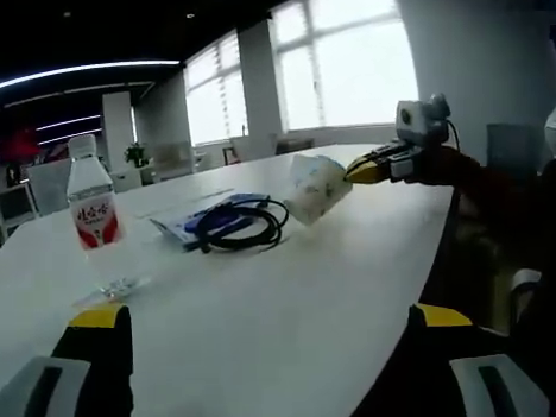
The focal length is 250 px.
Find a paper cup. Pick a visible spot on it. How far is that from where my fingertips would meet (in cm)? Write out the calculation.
Where the fingertips would meet: pixel (270, 290), depth ≈ 12.4 cm
Paper cup: pixel (321, 187), depth ≈ 32.8 cm
Forward = object depth - fingertip depth = 32.8 - 12.4 = 20.4 cm
Right of the fingertips ≈ 6.3 cm
Down from the fingertips ≈ -5.8 cm
Straight-line distance = sqrt(forward^2 + right^2 + down^2) = sqrt(20.4^2 + 6.3^2 + (-5.8)^2) = 22.1 cm
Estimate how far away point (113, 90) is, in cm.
485.5
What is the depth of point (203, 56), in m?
4.11
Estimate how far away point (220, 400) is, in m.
0.11
